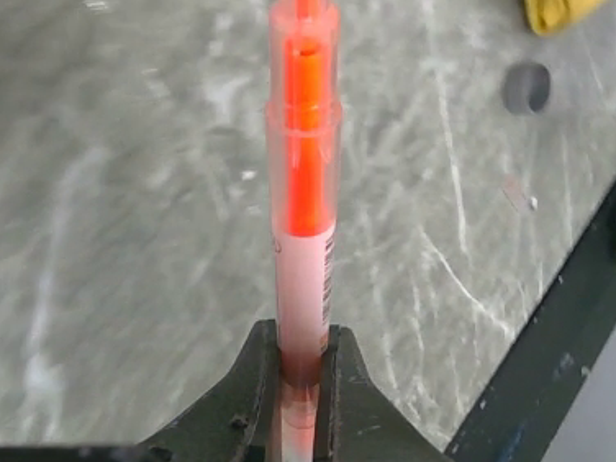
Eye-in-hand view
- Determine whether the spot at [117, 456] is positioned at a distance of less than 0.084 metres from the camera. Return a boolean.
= True
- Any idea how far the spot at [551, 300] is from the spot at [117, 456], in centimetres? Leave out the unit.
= 49.7
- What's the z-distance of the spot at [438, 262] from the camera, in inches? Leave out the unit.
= 15.6
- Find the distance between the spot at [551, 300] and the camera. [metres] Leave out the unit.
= 0.489
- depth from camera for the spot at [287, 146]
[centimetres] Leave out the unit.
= 8.1
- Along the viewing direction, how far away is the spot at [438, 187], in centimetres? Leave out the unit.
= 38.3
